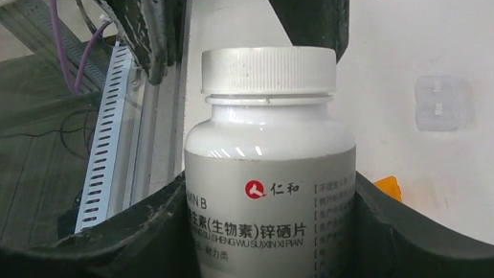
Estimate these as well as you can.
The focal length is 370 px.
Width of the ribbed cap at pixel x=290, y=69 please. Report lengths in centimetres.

1.1

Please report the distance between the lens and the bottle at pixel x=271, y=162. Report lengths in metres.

0.088

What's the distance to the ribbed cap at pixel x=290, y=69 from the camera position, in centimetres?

9.1

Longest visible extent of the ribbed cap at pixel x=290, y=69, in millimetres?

36

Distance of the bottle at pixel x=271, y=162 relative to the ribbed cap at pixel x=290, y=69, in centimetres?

2.3

